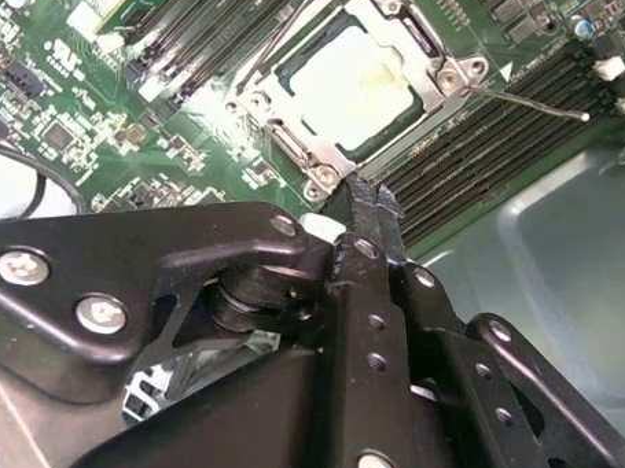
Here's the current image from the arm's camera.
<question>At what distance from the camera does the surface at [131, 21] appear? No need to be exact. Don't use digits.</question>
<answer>Twenty-one centimetres</answer>
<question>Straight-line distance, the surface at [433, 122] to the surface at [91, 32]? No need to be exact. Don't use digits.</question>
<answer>Fifteen centimetres</answer>
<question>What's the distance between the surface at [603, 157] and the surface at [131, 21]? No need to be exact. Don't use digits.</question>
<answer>Twenty-one centimetres</answer>
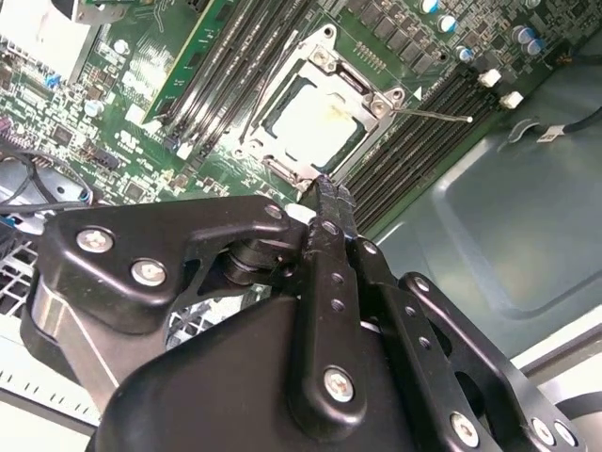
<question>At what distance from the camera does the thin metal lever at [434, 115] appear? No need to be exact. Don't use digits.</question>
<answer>Twenty-three centimetres</answer>
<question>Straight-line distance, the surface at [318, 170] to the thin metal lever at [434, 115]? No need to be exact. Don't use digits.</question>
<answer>Eight centimetres</answer>
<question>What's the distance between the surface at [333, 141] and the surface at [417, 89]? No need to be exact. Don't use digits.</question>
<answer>Six centimetres</answer>
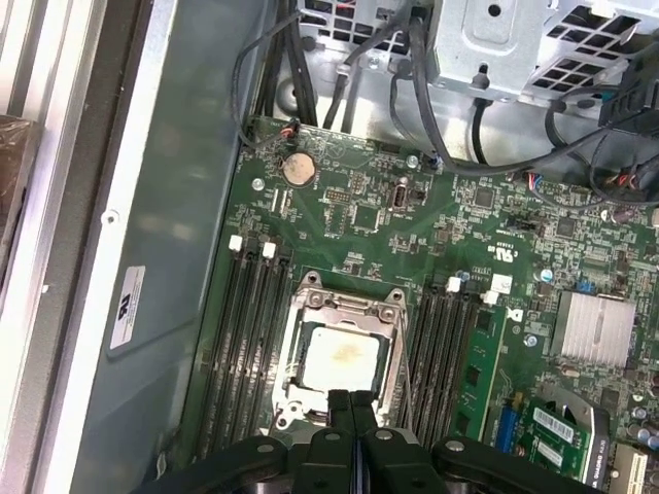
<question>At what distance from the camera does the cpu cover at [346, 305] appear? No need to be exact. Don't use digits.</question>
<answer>Twenty-six centimetres</answer>
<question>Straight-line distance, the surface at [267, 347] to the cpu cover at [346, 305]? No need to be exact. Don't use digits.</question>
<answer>Six centimetres</answer>
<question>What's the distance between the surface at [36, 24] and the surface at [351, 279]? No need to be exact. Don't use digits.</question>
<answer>Twenty-eight centimetres</answer>
